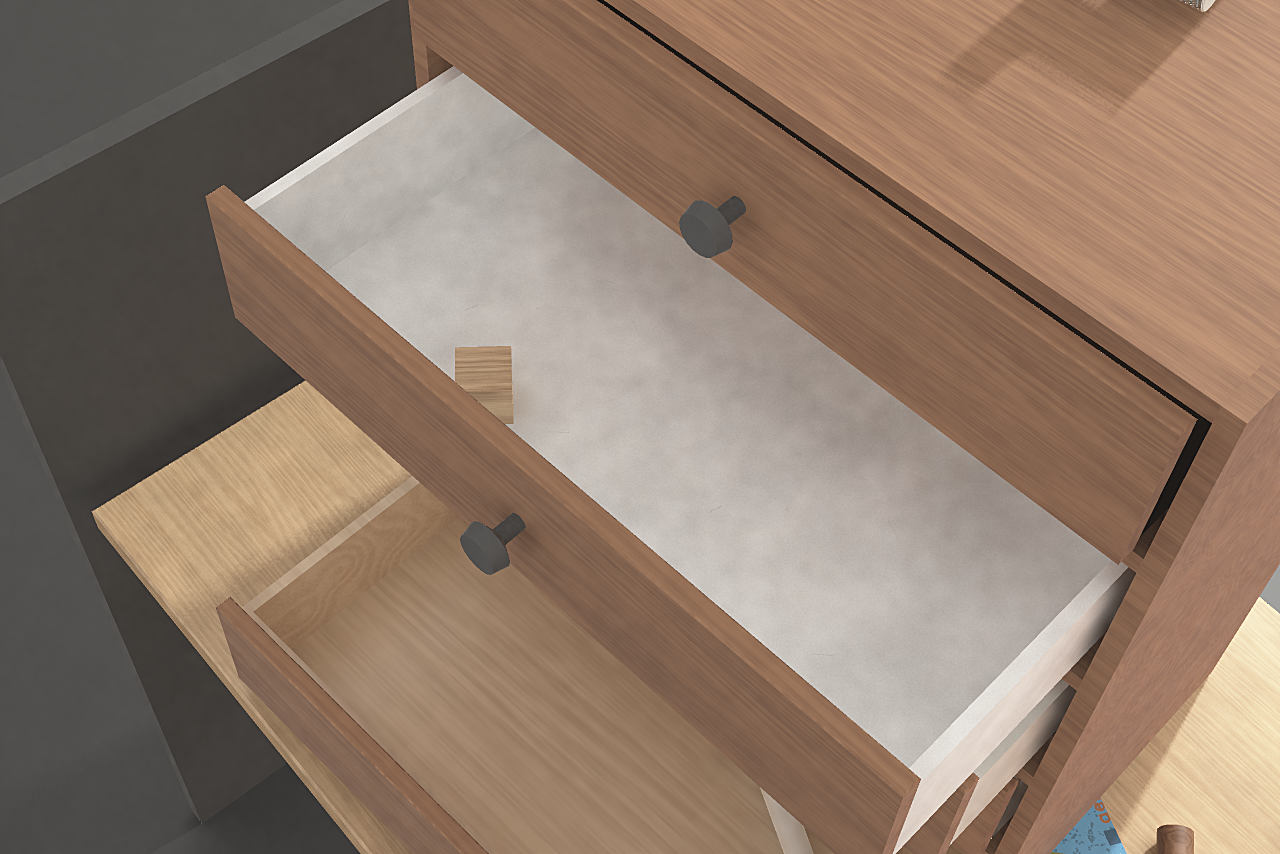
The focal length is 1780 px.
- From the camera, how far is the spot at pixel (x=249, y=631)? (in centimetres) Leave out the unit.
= 117.1
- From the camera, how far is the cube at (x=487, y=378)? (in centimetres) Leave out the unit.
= 94.6
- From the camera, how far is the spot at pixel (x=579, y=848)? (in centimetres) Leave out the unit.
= 119.6
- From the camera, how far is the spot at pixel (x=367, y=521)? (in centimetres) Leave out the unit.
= 124.5
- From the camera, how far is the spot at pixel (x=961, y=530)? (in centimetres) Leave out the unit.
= 93.6
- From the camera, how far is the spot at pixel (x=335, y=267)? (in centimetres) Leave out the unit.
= 102.7
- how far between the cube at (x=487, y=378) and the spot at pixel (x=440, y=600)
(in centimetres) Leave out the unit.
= 39.3
